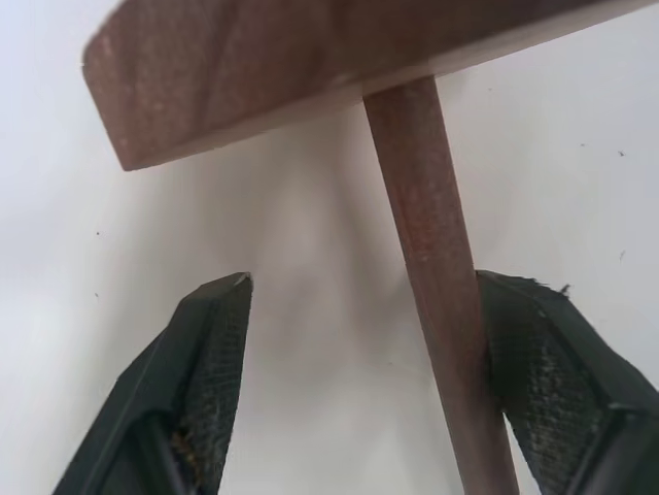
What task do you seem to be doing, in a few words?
Grasping or releasing a T-shaped object
is the point at [448, 408] more distant from the lens than the point at [175, 78]
Answer in JSON.
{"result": true}
What is the depth value of the point at [386, 333]? Give it in meters. Answer in JSON.
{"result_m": 0.126}
What's the z-distance of the wooden pole at pixel [432, 310] from the camera? Give it in meters. Answer in JSON.
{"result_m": 0.081}
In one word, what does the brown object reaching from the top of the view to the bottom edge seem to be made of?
Wood
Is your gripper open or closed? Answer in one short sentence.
The gripper is open, with a wide gap between its fingers.
How far is the point at [405, 414] beyond the point at [216, 441] as seen from the camera? Give it in meters. Answer in JSON.
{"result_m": 0.055}
